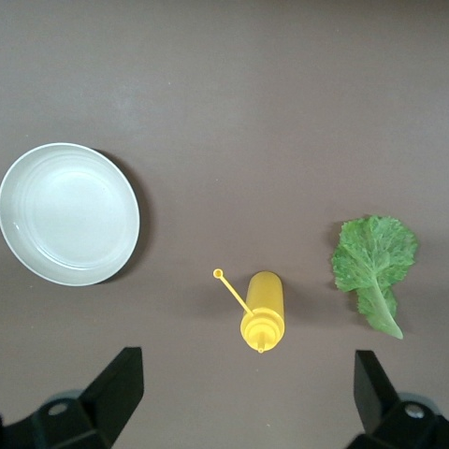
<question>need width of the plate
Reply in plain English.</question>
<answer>20.2 centimeters</answer>
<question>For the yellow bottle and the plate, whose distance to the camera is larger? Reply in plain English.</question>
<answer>The more distant is the plate.</answer>
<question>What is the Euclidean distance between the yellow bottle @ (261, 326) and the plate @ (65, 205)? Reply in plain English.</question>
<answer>It's about 34.3 centimeters.</answer>
